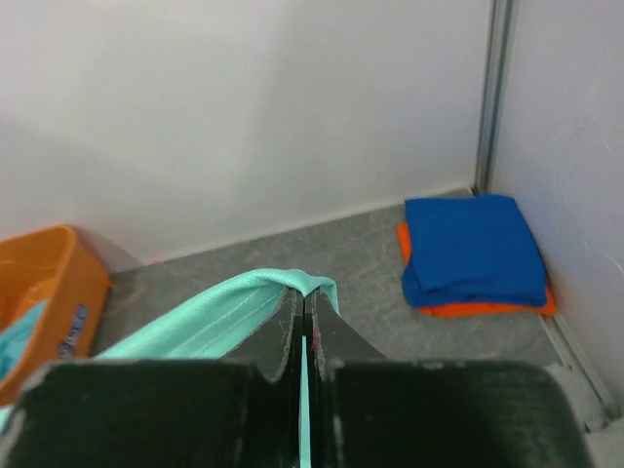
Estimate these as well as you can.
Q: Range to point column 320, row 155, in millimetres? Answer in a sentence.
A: From where the picture was taken, point column 320, row 155 is about 755 millimetres away.
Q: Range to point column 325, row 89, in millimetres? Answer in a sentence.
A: From where the picture was taken, point column 325, row 89 is about 653 millimetres away.
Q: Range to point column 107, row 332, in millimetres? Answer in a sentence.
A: From where the picture was taken, point column 107, row 332 is about 818 millimetres away.
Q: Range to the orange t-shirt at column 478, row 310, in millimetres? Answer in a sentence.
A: From where the picture was taken, the orange t-shirt at column 478, row 310 is about 641 millimetres away.
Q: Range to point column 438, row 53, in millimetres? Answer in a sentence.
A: From where the picture was taken, point column 438, row 53 is about 622 millimetres away.
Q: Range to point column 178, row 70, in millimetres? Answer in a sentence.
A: From where the picture was taken, point column 178, row 70 is about 606 millimetres away.
